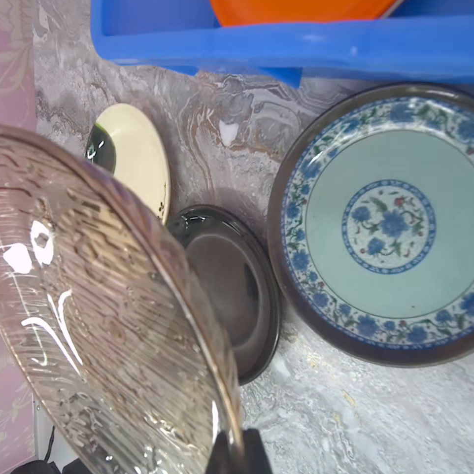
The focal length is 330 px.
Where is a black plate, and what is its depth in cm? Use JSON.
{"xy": [227, 255], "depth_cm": 28.2}
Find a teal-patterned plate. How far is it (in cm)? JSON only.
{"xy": [411, 202], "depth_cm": 19.6}
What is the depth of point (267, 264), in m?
0.254
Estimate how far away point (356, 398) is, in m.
0.237
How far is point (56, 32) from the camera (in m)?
0.424
